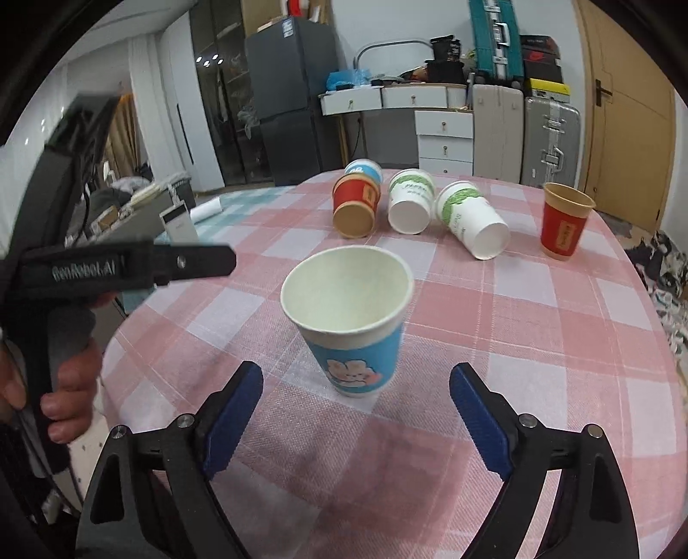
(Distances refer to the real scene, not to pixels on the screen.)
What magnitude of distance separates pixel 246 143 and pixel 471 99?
1960mm

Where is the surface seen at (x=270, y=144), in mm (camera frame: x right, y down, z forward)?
(-693, -1247, 1815)

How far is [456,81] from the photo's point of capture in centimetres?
108.8

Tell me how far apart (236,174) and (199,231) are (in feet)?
6.706

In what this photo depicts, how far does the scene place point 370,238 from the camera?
13.77 inches

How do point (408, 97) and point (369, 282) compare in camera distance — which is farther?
point (408, 97)

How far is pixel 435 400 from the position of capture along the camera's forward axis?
172mm

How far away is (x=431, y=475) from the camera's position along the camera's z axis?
0.131m

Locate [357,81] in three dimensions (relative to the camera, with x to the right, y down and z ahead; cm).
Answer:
(1.7, -156.7, 143.6)

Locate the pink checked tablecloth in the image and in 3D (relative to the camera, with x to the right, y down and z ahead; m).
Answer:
[538,327], at (0.169, 0.028, 0.201)

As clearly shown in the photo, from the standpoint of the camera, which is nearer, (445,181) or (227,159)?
(445,181)

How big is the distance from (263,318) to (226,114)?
2.639m

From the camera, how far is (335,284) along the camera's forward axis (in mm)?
176

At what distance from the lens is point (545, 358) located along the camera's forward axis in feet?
0.577

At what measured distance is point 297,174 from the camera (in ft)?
6.346

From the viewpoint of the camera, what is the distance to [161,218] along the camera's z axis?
48.1cm

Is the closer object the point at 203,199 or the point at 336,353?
the point at 336,353

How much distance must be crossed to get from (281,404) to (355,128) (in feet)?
7.553
